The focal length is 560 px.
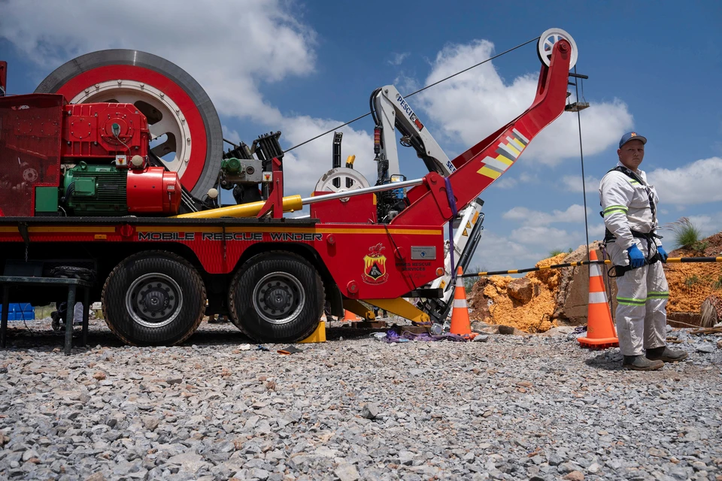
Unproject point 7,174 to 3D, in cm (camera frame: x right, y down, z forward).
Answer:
(-384, -72, 614)

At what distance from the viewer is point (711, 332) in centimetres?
645

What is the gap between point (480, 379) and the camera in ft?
14.0

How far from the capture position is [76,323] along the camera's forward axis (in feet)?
33.0

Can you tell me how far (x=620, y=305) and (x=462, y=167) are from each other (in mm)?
3224

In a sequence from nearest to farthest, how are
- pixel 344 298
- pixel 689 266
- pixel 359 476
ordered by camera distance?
pixel 359 476, pixel 344 298, pixel 689 266

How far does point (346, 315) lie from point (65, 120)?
21.0 feet

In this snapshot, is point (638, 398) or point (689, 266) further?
point (689, 266)

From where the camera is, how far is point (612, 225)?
4.79 m

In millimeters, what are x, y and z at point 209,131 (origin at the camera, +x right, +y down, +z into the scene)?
(-1895, -1369, 7062)

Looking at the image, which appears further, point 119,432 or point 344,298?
point 344,298

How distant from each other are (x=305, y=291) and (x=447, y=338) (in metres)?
1.84

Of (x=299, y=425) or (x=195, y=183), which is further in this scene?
(x=195, y=183)

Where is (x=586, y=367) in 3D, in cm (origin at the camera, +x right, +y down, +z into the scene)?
(195, 110, 489)

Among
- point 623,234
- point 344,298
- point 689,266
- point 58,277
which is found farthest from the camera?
point 689,266

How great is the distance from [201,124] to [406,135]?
3.00m

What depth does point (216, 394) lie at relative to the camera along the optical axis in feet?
12.0

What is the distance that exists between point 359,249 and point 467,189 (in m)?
1.85

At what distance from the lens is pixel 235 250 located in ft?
20.8

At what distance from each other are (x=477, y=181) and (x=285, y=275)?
2.96 m

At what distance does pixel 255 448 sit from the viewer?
8.84ft

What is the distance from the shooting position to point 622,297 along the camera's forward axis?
4.84 meters

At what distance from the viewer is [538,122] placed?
8.15 metres
